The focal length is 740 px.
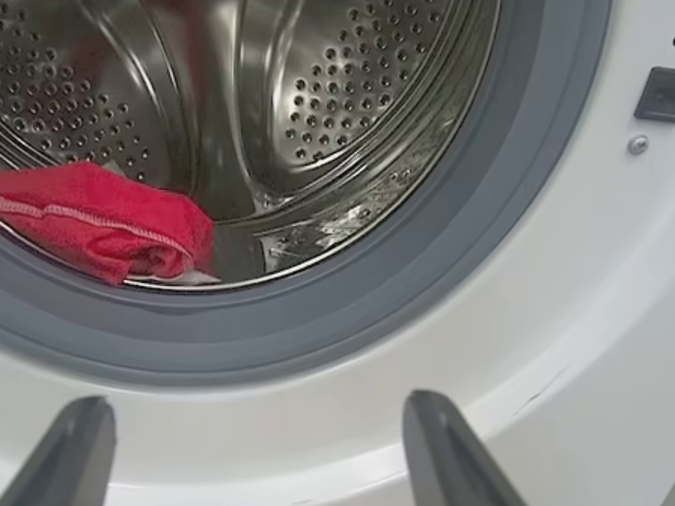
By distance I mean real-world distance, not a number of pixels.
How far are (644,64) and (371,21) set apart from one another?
341 millimetres

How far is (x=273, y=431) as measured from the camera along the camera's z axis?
14.86 inches

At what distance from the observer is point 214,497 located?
0.381 m

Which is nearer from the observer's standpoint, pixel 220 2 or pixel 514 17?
pixel 514 17

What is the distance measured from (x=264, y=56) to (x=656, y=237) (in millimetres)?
377

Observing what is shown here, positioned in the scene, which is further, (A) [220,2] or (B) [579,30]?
(A) [220,2]

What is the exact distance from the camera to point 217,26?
615 mm

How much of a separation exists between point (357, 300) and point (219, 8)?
35.2cm

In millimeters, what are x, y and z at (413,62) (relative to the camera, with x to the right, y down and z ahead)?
(61, -153, 635)

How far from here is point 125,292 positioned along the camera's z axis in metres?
0.386

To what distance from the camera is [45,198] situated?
0.385 m

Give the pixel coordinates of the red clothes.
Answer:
(91, 219)

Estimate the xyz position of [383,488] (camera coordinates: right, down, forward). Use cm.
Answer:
(2.5, 12.7, 38.6)

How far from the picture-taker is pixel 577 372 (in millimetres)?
369

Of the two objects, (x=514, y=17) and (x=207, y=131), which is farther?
(x=207, y=131)

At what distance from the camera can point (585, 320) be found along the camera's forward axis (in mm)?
367

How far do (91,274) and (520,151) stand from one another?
0.745ft

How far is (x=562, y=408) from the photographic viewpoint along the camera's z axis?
37.9 centimetres
